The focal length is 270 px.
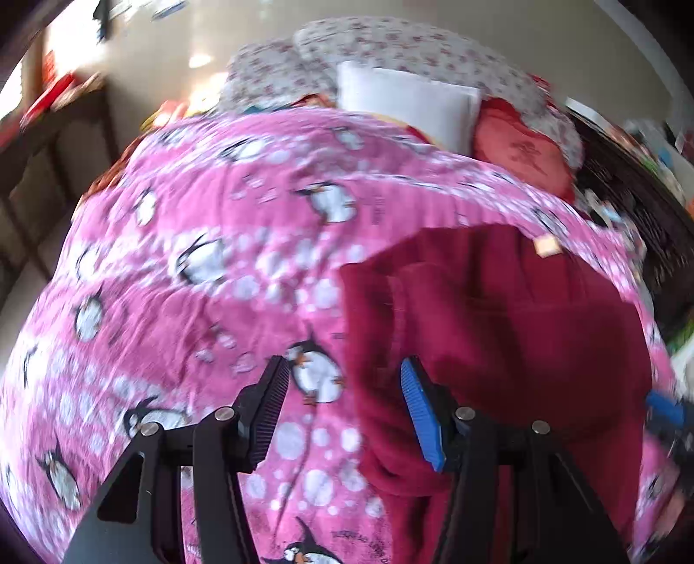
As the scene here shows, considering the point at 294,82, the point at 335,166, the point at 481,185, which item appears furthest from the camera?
the point at 294,82

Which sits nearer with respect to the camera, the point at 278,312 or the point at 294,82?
the point at 278,312

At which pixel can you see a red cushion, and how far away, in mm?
(520, 152), 585 mm

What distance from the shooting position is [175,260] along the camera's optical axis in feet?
0.643

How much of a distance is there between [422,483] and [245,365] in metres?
0.132

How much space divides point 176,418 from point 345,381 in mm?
117

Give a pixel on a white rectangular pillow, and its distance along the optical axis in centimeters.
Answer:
(407, 103), 54.9 centimeters

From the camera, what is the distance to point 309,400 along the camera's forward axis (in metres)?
0.162

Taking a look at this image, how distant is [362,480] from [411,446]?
42 mm

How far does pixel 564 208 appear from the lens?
0.367m

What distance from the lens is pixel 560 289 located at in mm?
188

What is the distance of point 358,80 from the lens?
56.3 cm

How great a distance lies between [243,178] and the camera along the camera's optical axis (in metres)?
0.205

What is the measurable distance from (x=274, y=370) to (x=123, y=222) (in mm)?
258

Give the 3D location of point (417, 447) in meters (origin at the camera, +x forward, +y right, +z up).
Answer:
(0.125, 0.040, -0.086)

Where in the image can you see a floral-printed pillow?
(390, 44)

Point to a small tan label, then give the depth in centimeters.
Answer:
[547,246], 20.7 centimeters

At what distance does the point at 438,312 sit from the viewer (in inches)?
5.67

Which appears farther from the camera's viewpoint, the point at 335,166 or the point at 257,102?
the point at 257,102

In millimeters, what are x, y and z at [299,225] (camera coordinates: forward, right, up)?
(197, -34, 50)

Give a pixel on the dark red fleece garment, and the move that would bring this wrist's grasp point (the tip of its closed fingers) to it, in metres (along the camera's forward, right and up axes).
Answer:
[498,329], offset (0.041, 0.112, 0.007)

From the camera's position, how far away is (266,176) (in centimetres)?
20.8
